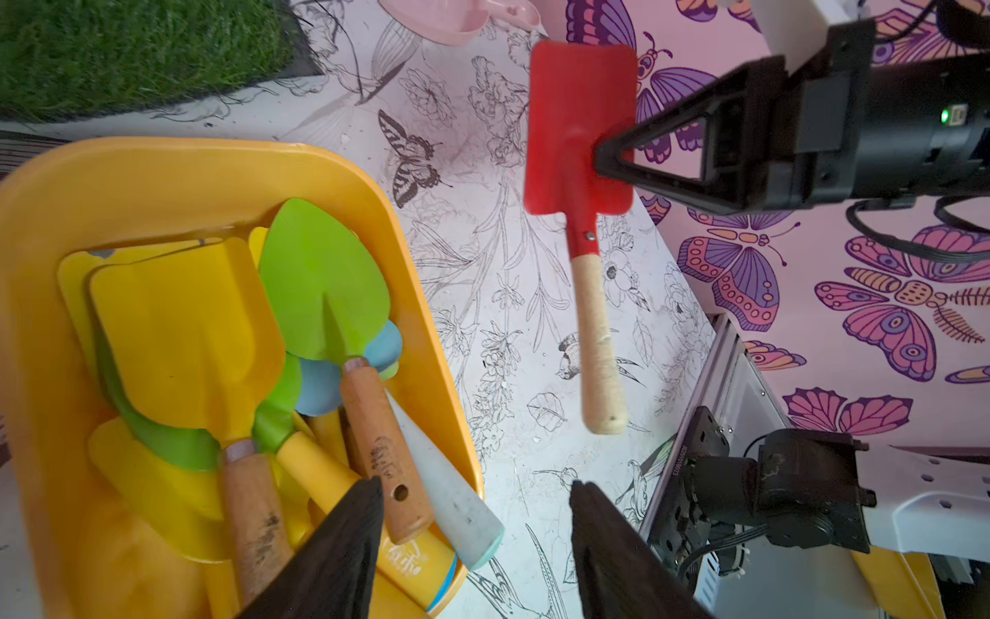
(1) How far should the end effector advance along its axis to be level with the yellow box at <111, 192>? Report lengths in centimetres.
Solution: Close to 10.3 cm.
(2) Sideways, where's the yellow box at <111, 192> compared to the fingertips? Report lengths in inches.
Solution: It's 6.7 in to the left.
